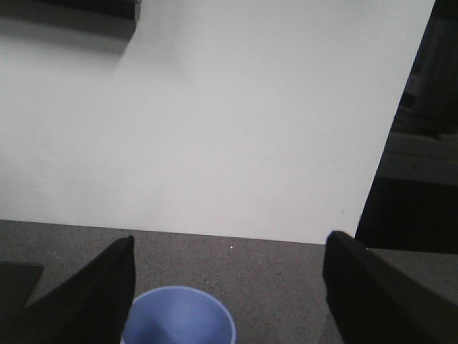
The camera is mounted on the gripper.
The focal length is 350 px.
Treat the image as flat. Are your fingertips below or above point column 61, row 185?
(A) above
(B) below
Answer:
(B)
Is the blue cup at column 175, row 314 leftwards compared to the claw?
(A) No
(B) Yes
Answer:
(B)
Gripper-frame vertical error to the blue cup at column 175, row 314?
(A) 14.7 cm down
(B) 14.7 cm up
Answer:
(A)
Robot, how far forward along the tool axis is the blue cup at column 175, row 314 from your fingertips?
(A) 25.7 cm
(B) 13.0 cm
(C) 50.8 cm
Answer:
(B)
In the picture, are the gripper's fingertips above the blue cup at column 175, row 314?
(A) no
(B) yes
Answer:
(B)
